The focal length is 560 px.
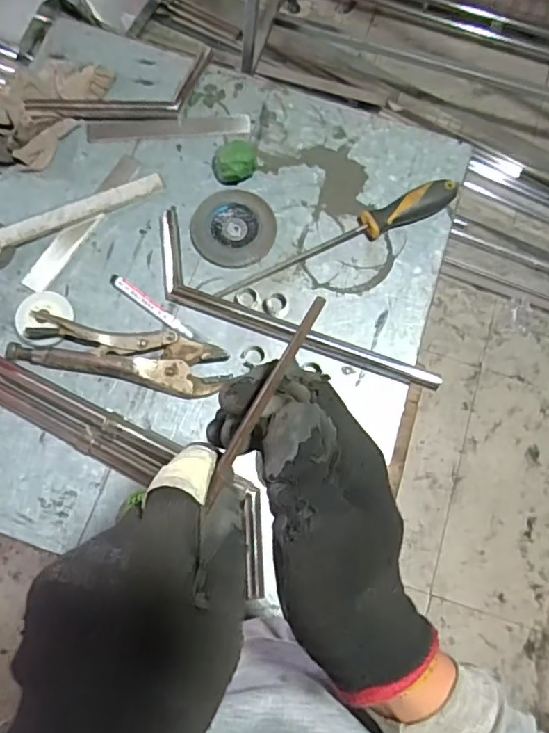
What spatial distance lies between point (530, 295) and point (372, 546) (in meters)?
1.568

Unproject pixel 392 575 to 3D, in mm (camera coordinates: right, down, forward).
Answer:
(57, 101, 270)

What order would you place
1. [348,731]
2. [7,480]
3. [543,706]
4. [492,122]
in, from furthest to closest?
[492,122]
[543,706]
[7,480]
[348,731]

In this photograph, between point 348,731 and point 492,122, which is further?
point 492,122

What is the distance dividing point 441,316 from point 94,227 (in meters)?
1.177

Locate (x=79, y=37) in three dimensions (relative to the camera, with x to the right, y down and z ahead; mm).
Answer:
(-247, -417, 705)

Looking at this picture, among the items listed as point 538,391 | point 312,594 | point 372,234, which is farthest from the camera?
point 538,391

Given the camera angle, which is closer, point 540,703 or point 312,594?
point 312,594

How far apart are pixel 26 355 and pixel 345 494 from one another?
0.423 m

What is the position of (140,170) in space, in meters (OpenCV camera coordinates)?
(-0.158, -0.231, 0.657)

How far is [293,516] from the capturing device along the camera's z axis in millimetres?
255

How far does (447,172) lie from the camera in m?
0.678

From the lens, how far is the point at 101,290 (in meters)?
0.617

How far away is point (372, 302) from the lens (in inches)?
24.56

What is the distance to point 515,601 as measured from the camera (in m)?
1.377

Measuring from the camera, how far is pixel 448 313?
159.6cm

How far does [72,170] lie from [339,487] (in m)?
0.556

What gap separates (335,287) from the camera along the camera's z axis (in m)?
0.626

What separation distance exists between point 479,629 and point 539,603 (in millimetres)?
169

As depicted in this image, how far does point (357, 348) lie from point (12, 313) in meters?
0.377

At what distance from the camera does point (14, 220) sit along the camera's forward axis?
24.69 inches

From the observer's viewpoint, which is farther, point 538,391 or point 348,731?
point 538,391

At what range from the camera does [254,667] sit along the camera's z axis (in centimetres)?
36.9
